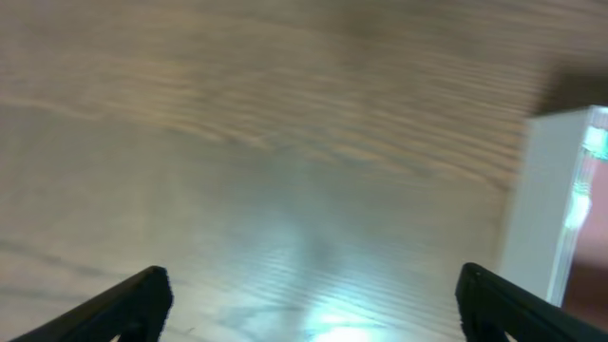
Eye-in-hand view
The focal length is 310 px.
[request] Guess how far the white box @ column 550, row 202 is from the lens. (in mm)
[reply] 290 mm
